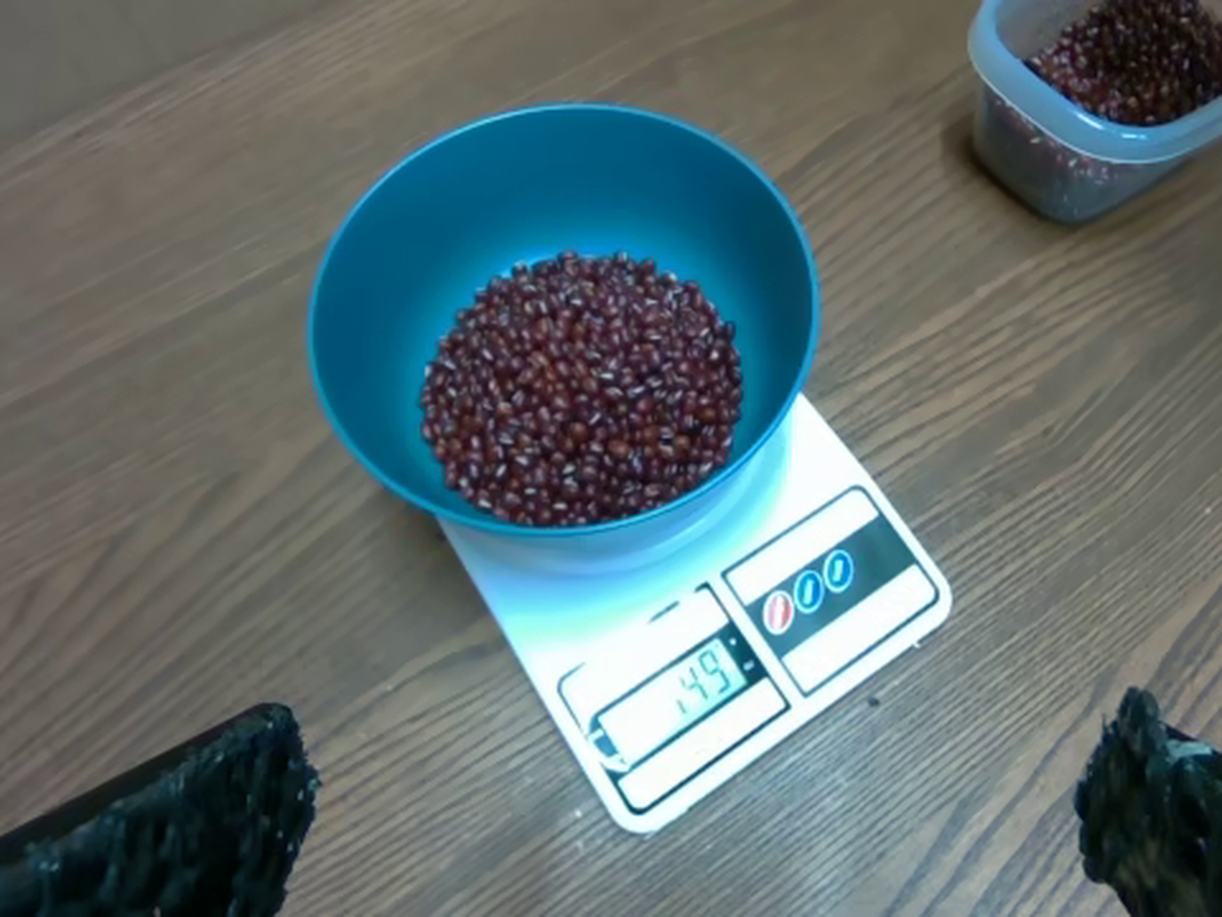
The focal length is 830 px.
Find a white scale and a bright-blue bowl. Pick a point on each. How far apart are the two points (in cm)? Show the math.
White scale: pixel (737, 638), depth ≈ 31.0 cm
Bright-blue bowl: pixel (563, 192), depth ≈ 32.9 cm
Gap across the image ≈ 18.6 cm
Depth gap = 32.9 - 31.0 = 1.9 cm
Straight-line distance = √(gap across the image² + depth gap²) = √(18.6² + 1.9²) = 18.7 cm
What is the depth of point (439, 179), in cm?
30.3
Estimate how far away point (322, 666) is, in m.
0.322
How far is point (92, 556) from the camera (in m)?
0.340
